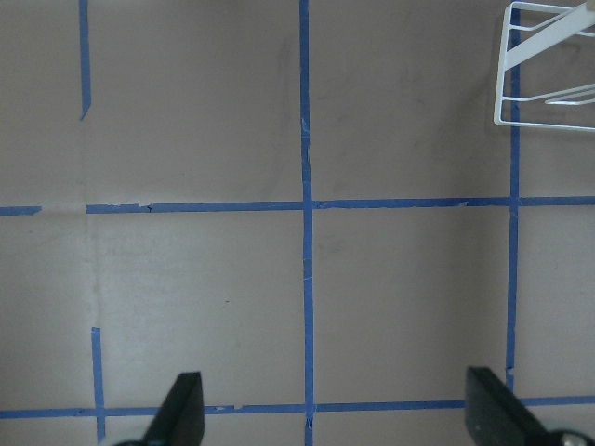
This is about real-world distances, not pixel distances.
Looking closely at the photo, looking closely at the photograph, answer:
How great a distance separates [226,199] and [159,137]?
101 millimetres

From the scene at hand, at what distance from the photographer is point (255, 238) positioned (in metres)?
0.493

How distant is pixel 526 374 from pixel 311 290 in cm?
27.4

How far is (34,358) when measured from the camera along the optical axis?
0.499 metres

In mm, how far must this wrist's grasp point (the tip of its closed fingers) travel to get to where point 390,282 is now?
352

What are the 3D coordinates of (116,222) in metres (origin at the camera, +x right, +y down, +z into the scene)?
(-0.207, -0.001, 0.489)

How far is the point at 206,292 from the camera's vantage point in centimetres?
49.7

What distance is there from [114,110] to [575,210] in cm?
53.5

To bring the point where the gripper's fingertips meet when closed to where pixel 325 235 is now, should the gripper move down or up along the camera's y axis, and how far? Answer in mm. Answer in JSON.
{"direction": "up", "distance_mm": 43}

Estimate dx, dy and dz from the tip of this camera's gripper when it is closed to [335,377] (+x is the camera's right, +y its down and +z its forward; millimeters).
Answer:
(30, 124, 346)

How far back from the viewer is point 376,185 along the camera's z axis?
0.490 meters

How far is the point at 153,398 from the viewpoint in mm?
505

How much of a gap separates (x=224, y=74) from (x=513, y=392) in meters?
0.498

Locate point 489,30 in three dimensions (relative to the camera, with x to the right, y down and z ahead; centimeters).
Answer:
(21.1, -21.5, 47.9)

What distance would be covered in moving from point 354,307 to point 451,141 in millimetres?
218

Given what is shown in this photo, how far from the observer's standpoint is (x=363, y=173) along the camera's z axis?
1.604 ft

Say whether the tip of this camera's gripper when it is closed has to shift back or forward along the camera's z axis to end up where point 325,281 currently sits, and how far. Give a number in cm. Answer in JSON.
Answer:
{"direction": "forward", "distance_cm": 33.8}

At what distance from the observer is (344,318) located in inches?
19.73

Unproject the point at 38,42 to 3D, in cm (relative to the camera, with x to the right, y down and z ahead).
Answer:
(-28.7, -19.9, 47.3)

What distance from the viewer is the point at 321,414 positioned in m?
0.509

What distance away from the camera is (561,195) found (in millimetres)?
494

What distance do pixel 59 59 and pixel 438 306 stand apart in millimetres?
509
